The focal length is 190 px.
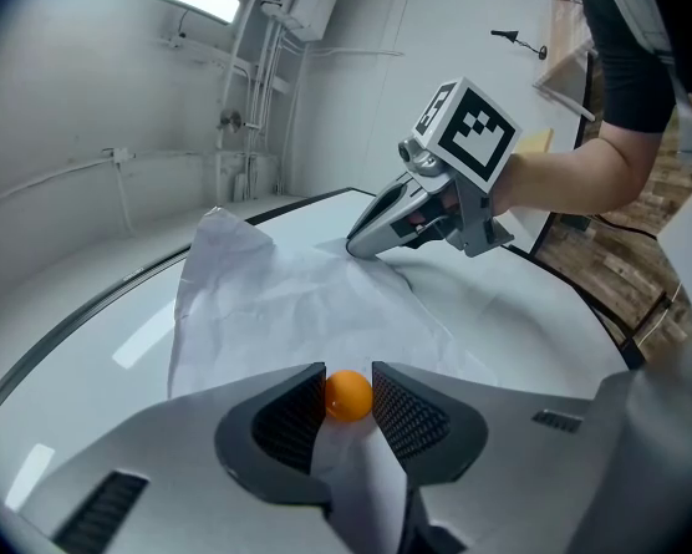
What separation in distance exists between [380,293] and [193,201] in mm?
1744

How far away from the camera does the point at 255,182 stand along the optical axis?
1.710m

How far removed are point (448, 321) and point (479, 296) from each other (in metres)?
0.096

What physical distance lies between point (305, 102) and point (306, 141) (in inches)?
18.14

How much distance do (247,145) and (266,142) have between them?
337 millimetres

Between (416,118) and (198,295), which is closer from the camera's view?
(198,295)

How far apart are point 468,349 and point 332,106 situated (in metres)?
2.383

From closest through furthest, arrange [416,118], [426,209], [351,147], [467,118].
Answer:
[467,118]
[426,209]
[416,118]
[351,147]

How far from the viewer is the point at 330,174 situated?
196.0cm

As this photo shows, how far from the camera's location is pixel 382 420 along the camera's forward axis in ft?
0.311

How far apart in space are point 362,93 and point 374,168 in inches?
32.09

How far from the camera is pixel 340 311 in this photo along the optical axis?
0.146m

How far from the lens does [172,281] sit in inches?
5.24

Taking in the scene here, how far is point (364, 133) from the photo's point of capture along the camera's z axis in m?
1.643

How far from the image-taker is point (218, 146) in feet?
3.644

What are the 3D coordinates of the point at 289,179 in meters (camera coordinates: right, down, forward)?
(-0.698, -1.191, 2.095)

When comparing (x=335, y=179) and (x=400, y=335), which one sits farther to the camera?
(x=335, y=179)

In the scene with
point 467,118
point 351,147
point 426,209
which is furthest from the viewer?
point 351,147

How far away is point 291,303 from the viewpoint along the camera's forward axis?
14.2 cm

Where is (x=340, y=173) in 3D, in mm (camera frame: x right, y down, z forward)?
(-63, -1148, 1918)

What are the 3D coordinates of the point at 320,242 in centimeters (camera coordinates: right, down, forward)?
(-3.4, -4.6, 24.2)

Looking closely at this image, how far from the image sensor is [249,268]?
15.9 centimetres

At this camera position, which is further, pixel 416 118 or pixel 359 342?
pixel 416 118
